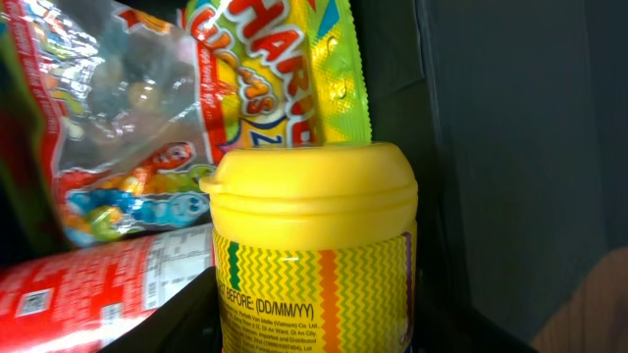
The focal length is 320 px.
**Question:** Is the surface at (306,329) further back in the scene than the surface at (116,100)? (Y/N)
**Answer:** N

**Question:** Is the surface at (175,42) further back in the scene than the surface at (352,115)? (Y/N)
**Answer:** N

**Question:** Is the surface at (64,234) further back in the scene than the surface at (272,213)? (Y/N)
**Answer:** Y

**Question:** Calculate the distance from the surface at (98,256) to the surface at (64,234).
**Answer:** approximately 3.2 centimetres

**Question:** How far is the surface at (116,100) located from the surface at (306,329)?
**Answer:** approximately 12.3 centimetres

**Question:** Checking: how far is the surface at (98,256) from my camera right now?
**Answer:** approximately 12.5 centimetres

**Question:** How far is the surface at (175,42) from the surface at (272,213)?
**Answer:** approximately 10.9 centimetres

